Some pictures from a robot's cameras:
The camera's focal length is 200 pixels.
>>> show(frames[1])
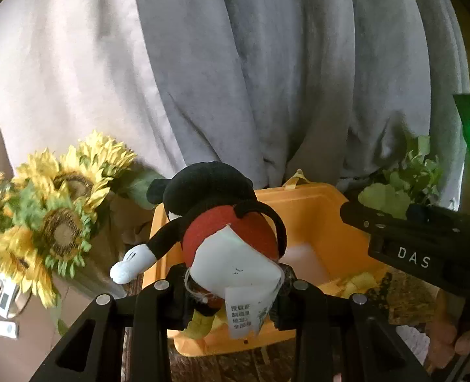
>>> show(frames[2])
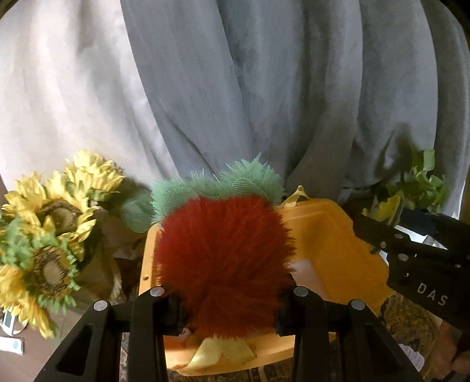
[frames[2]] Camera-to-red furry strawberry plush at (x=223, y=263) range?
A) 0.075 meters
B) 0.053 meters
A
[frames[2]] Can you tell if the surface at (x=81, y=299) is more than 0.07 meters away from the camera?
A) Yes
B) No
A
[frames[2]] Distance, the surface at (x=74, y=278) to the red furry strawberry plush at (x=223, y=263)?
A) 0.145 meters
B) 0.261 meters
A
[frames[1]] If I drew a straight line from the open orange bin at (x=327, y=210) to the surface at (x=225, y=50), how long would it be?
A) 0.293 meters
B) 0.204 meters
A
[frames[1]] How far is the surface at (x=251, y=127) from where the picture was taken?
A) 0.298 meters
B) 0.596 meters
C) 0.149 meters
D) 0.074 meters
A
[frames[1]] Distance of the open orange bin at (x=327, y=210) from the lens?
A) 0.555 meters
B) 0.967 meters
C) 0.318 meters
C
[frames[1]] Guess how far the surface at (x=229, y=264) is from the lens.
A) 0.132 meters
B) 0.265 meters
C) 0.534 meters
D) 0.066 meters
D
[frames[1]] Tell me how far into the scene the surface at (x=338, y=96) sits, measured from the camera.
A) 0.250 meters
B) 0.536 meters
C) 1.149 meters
A
